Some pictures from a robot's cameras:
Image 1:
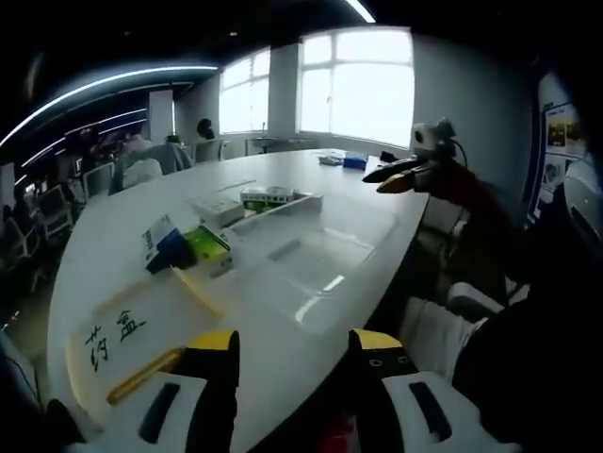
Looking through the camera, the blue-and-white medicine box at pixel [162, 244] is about 258 mm away.
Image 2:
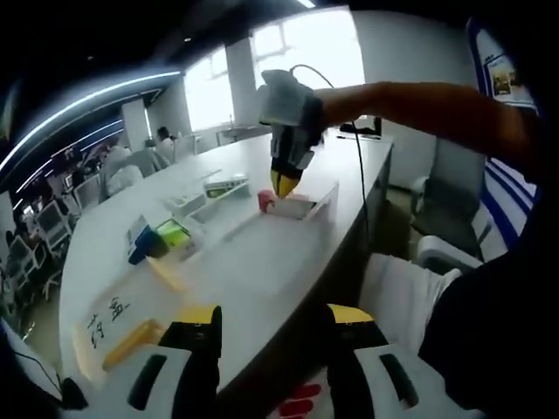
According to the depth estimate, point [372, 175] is 526 mm from the camera.
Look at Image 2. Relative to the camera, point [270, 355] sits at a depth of 165 mm.
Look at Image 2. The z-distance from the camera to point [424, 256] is 361 mm.
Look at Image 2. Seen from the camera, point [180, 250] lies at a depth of 279 mm.
